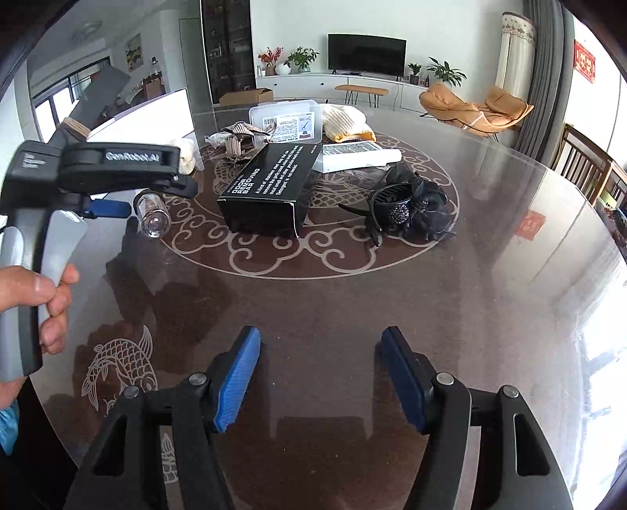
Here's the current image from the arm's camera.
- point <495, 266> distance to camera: 158 millimeters.
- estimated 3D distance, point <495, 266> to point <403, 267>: 87 millimeters.
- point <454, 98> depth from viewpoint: 1415 millimeters.
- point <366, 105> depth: 2119 millimeters.
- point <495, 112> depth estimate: 1231 millimeters.
